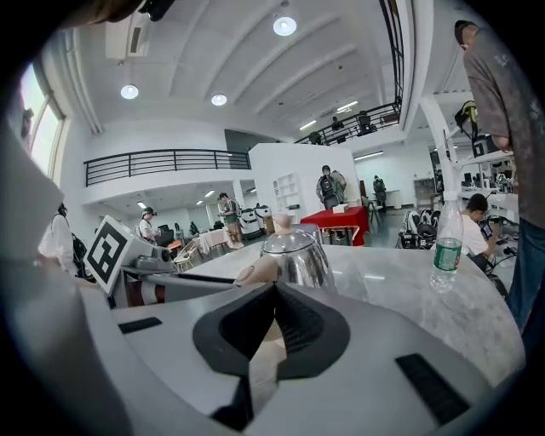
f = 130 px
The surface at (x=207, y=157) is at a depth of 413 cm.
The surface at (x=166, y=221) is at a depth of 507 cm.
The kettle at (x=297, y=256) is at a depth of 19 cm.
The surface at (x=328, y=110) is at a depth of 535 cm.
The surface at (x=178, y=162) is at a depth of 348 cm.
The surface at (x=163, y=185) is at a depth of 307 cm.
